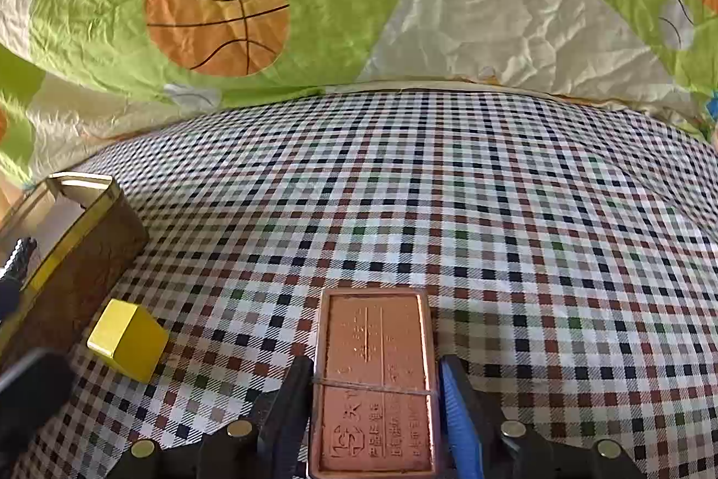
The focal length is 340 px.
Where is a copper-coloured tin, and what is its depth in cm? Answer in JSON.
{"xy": [376, 393], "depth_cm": 10.6}
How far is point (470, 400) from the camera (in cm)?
8.9
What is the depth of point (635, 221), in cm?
17.1
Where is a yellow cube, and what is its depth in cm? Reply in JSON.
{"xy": [127, 338], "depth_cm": 11.8}
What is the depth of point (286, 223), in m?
0.193
